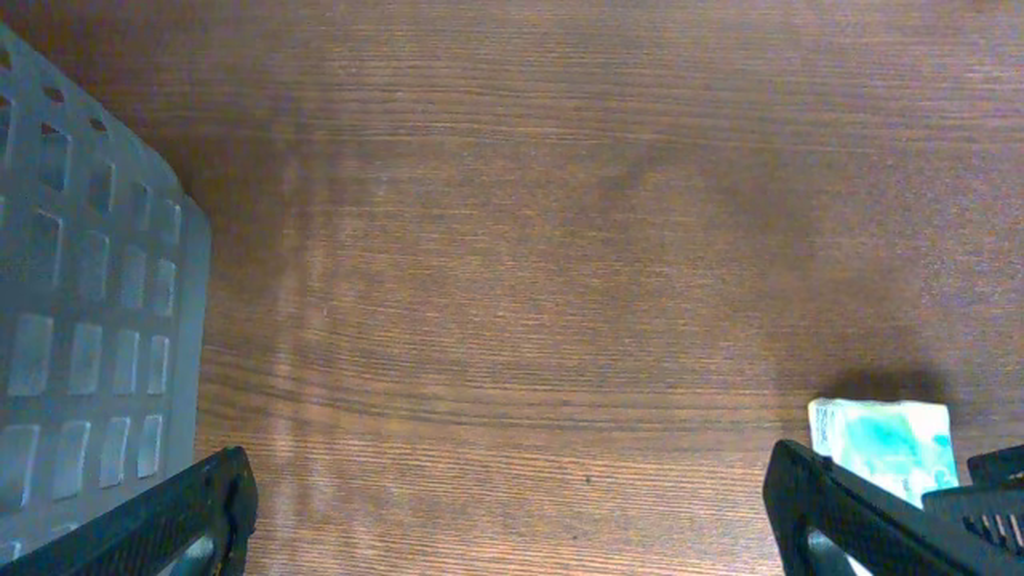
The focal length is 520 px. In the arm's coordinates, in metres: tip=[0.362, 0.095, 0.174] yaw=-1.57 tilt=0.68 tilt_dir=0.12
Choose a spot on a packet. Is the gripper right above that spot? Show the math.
Packet: at (880, 440)
Where the gripper would land: (542, 429)
Offset right in the picture ≈ 0.156 m
Offset up in the picture ≈ -0.001 m
Picture right, in the arm's axes = (cos(yaw), sin(yaw)) = (cos(-1.57), sin(-1.57)) = (0.001, -1.000)
Picture up, in the arm's axes = (-sin(yaw), cos(yaw)) = (1.000, 0.001)
Move = offset right × picture right + offset up × picture up = 0.156 × (0.001, -1.000) + (-0.001) × (1.000, 0.001) = (-0.001, -0.156) m
Goal = tip + move = (0.362, 0.095) + (-0.001, -0.156) = (0.361, -0.061) m
Length of the move = √((-0.001)² + (-0.156)²) = 0.156 m
Lined up (within 0.02 m)? 0.156 ≥ 0.02, so no
